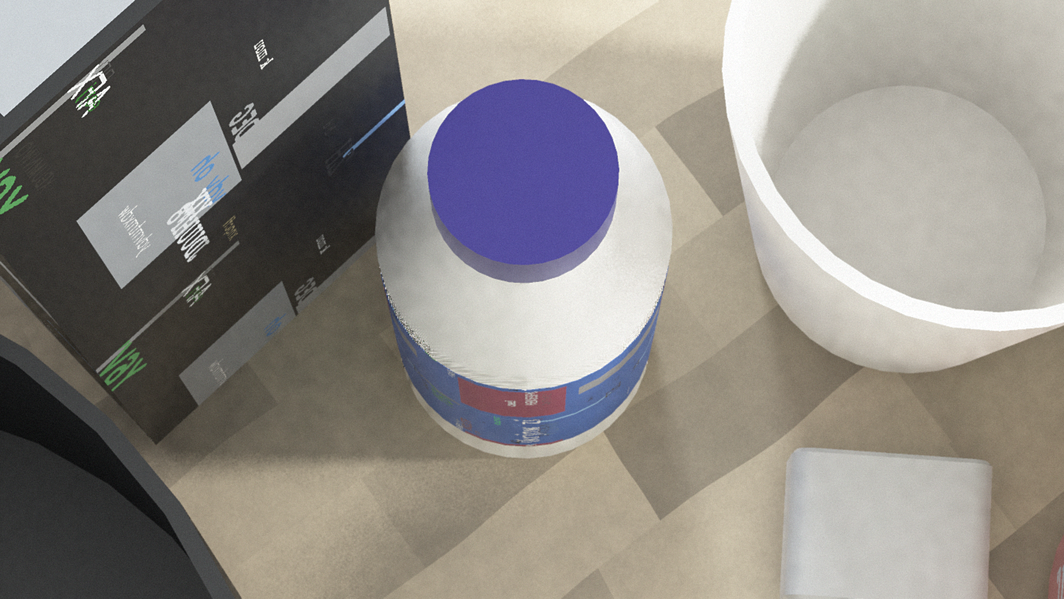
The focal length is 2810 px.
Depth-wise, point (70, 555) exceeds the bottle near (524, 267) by 11.2 centimeters.
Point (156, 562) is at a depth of 54.9 centimeters.
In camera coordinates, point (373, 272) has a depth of 56.5 centimeters.
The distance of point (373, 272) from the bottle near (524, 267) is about 13.2 centimeters.
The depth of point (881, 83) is 56.7 centimeters.
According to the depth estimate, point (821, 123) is 56.7 centimeters from the camera.
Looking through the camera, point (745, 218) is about 56.7 centimeters away.
